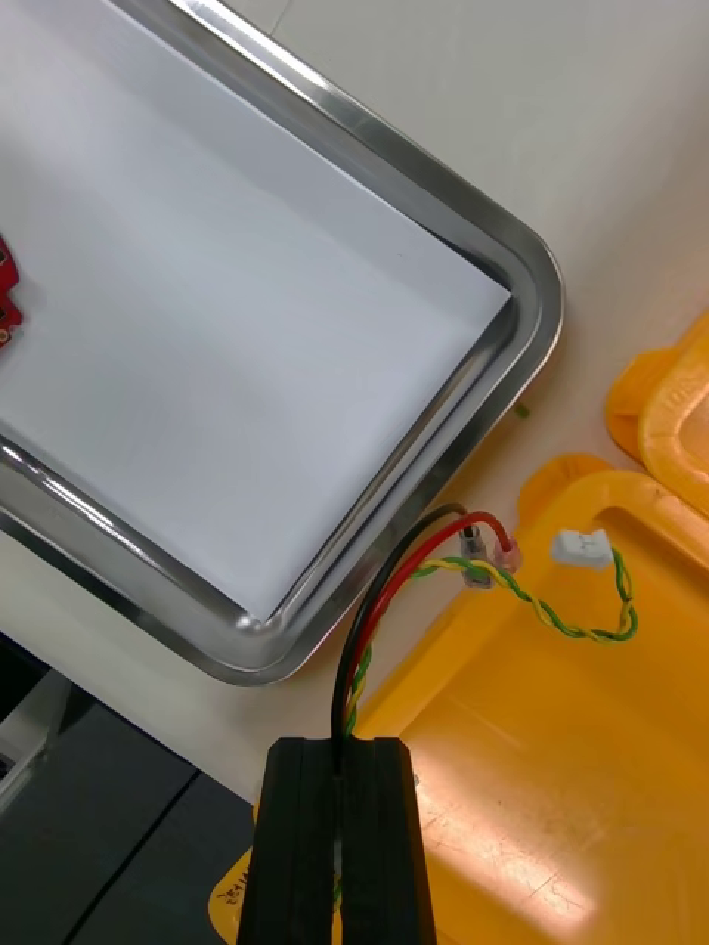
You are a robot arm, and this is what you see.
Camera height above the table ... 28.8 centimetres.
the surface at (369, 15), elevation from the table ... 0.0 centimetres.
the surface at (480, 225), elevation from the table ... 3.4 centimetres.
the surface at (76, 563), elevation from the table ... 3.1 centimetres.
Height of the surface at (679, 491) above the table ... 6.8 centimetres.
